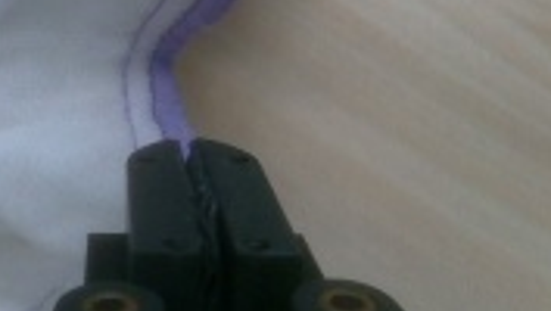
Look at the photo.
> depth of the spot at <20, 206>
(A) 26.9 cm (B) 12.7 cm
(B) 12.7 cm
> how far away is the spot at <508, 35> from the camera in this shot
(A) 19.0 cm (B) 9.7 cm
(A) 19.0 cm
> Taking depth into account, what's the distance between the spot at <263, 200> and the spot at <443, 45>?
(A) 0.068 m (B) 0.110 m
(B) 0.110 m
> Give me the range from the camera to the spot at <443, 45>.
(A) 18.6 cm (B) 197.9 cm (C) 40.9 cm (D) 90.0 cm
(A) 18.6 cm
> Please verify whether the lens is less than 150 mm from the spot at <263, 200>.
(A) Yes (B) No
(A) Yes
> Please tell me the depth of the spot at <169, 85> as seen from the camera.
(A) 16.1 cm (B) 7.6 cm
(A) 16.1 cm
